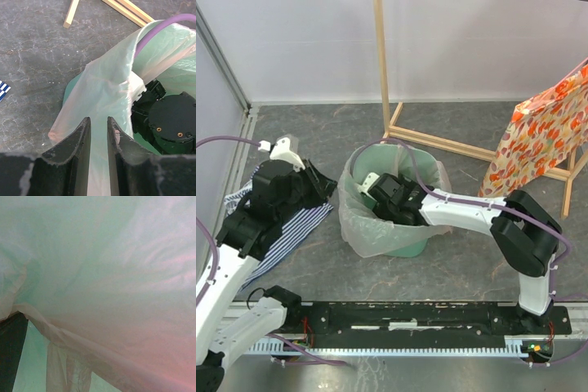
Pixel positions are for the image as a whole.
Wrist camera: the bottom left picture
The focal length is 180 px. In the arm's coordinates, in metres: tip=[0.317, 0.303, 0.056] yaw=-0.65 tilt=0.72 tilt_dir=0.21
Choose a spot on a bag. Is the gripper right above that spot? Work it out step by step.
Bag: pixel (132, 277)
Spot straight below the gripper: (73, 314)
Error right in the image ≈ 0.048 m
Error up in the image ≈ 0.029 m
Image right, in the arm's axes = (cos(yaw), sin(yaw)) = (cos(-0.65), sin(-0.65)) = (0.796, -0.605)
Image up, in the arm's axes = (-sin(yaw), cos(yaw)) = (0.605, 0.796)
Move = error right × image right + error up × image up = 0.048 × (0.796, -0.605) + 0.029 × (0.605, 0.796) = (0.056, -0.006) m
Target = tip + move = (0.317, 0.303) + (0.056, -0.006) = (0.373, 0.297) m
Length of the move = √(0.056² + (-0.006)²) = 0.056 m
Lined up (within 0.02 m)? 0.056 ≥ 0.02, so no
